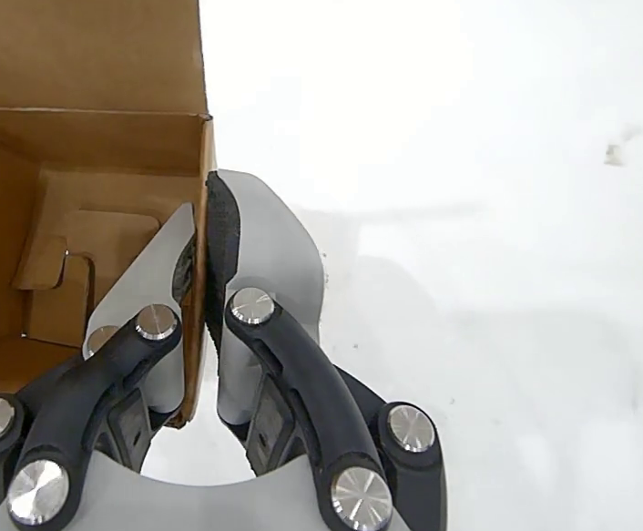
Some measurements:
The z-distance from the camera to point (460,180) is 21.1 cm.
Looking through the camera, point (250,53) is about 24.5 cm away.
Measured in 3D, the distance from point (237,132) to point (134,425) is 19.3 cm.
